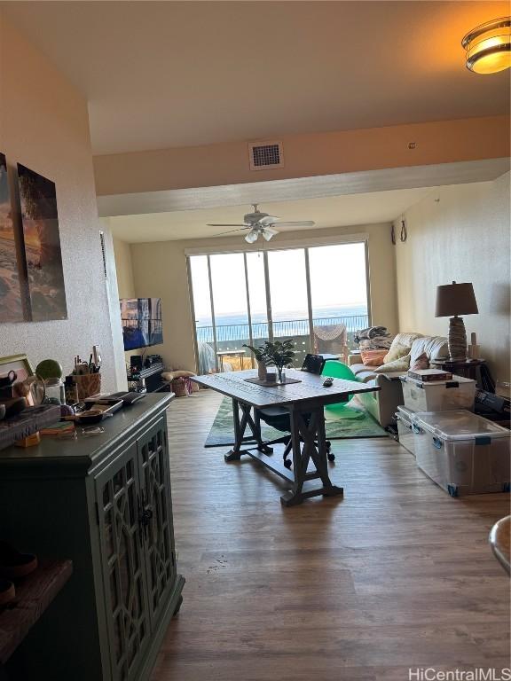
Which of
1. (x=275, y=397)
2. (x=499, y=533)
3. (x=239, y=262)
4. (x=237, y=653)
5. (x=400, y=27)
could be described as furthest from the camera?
(x=239, y=262)

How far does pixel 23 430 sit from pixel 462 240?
16.4ft

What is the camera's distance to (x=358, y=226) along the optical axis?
27.8ft

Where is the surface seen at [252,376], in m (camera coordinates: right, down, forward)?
(-0.03, 0.36, 4.64)

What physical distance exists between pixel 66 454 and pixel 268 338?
25.1 feet

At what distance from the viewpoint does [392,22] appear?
7.25 ft

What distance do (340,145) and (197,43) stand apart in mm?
1591

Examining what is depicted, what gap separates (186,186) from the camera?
3.60 m

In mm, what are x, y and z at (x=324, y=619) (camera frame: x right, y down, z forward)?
(299, 1214, 2016)

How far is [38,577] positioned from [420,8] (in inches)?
105

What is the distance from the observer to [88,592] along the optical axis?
1.28 meters

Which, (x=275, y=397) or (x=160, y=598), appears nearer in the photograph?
(x=160, y=598)

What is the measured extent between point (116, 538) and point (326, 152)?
3.10 metres

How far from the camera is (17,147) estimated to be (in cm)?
188

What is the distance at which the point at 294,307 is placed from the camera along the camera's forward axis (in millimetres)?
8789

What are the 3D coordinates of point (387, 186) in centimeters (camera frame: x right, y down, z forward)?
(120, -140, 421)

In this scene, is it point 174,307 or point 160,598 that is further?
point 174,307

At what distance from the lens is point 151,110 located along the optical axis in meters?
2.94

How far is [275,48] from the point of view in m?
2.35

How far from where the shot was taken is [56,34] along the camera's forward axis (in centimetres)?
209

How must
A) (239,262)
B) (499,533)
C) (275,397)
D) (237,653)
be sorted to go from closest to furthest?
1. (499,533)
2. (237,653)
3. (275,397)
4. (239,262)

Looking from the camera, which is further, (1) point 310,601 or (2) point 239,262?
(2) point 239,262

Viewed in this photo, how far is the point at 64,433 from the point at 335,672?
133cm
